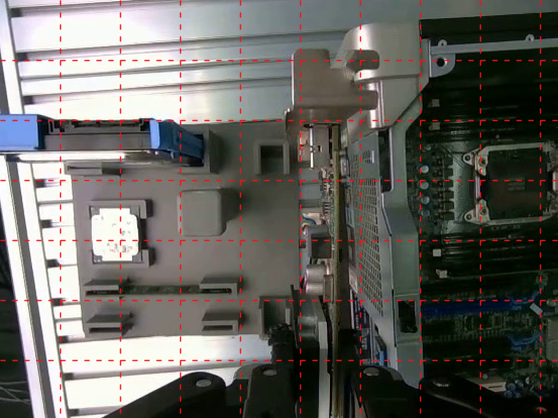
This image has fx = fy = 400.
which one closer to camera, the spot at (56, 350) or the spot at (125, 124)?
the spot at (125, 124)
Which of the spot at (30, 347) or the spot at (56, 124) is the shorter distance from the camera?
the spot at (56, 124)
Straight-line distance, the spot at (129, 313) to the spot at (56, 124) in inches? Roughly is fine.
approximately 9 inches
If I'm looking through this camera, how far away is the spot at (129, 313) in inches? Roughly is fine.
approximately 16 inches
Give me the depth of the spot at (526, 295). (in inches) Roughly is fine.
approximately 15 inches
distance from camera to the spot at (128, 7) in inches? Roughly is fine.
approximately 15 inches
